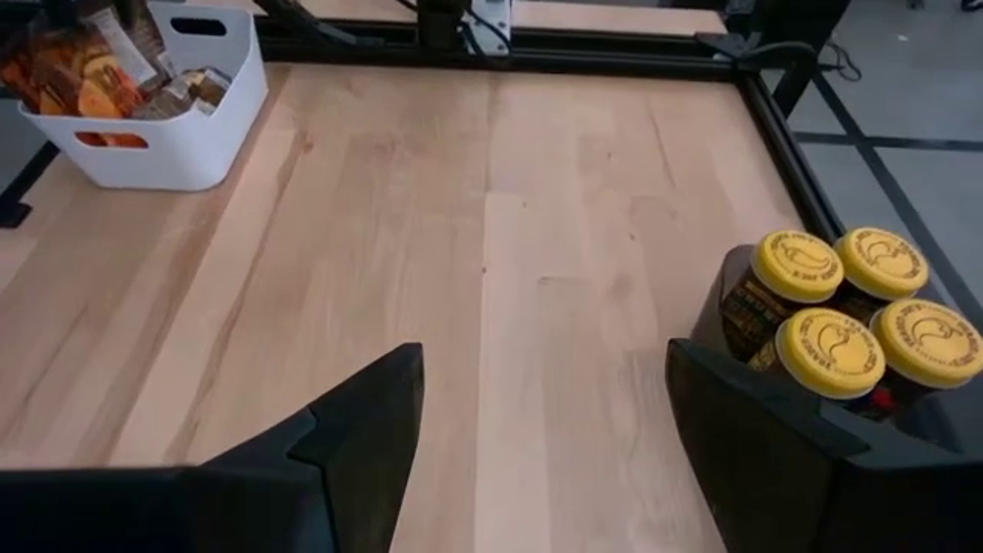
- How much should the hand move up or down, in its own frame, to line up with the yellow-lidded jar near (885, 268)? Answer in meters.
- 0.041 m down.
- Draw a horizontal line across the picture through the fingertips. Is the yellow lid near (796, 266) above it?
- Yes.
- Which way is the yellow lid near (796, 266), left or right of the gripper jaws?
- Right.
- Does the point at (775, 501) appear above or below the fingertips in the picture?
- Below.
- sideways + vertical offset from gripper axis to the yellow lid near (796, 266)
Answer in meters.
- 0.165 m to the right, then 0.039 m down.
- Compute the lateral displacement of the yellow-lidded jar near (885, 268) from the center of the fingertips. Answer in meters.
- 0.219 m to the right.
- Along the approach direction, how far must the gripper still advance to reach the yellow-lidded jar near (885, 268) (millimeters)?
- Around 179 mm.
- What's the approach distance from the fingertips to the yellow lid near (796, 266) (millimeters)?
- Around 177 mm.
